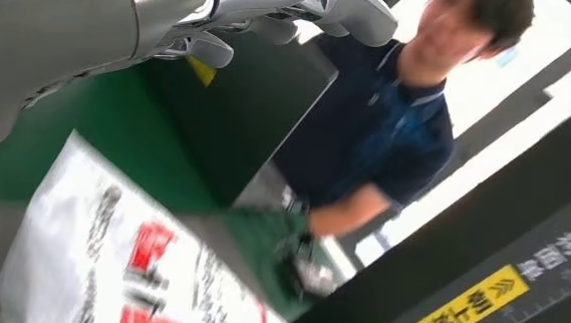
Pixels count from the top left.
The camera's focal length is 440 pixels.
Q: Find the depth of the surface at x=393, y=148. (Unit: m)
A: 0.873 meters
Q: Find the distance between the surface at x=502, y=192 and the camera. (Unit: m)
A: 0.299 meters
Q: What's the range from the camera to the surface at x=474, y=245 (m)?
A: 0.304 meters
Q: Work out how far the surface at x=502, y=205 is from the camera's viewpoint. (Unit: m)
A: 0.298 meters
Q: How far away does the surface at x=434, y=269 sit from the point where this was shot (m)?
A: 0.315 meters
